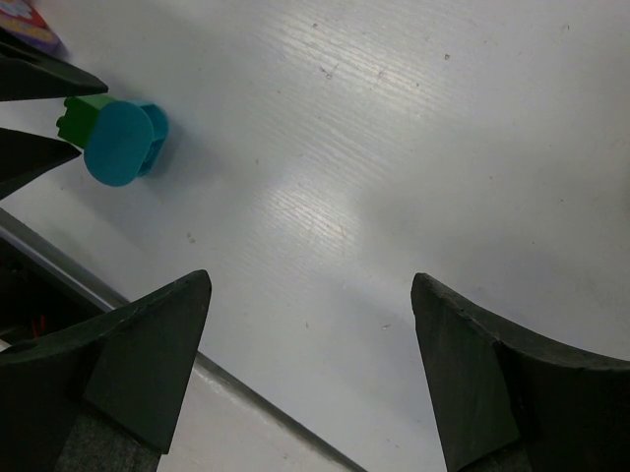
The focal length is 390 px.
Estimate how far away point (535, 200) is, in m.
0.231
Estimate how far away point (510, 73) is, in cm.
22.4
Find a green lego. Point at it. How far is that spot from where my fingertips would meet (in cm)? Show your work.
Where the fingertips would meet: at (309, 282), depth: about 14.9 cm
Green lego: at (75, 125), depth: about 26.2 cm
Forward = object depth - fingertip depth = 26.2 - 14.9 = 11.3 cm
Right of the fingertips: about -16.4 cm
Down from the fingertips: about -9.3 cm
Straight-line distance = sqrt(forward^2 + right^2 + down^2) = sqrt(11.3^2 + (-16.4)^2 + (-9.3)^2) = 22.0 cm
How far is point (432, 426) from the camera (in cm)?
27.3
